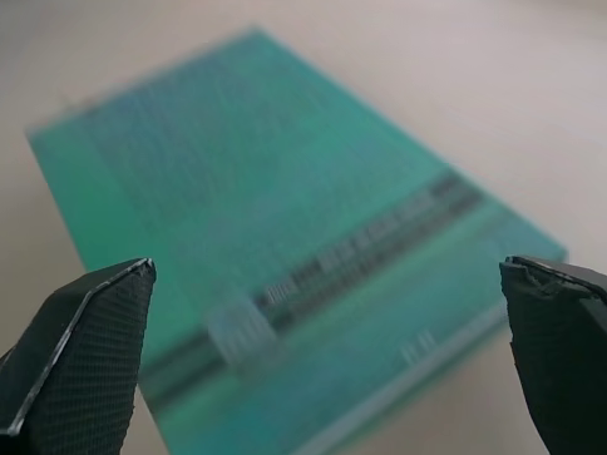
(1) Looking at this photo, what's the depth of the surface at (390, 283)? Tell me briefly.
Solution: 182mm from the camera.
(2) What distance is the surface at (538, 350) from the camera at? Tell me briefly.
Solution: Close to 87mm.
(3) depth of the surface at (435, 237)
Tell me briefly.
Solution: Somewhere near 193mm.
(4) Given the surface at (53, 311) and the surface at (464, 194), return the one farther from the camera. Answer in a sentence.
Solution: The surface at (464, 194) is farther.
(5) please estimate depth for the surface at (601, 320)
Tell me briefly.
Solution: 72mm, roughly.
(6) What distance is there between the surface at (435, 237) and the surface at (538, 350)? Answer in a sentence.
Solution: I'd say 107mm.
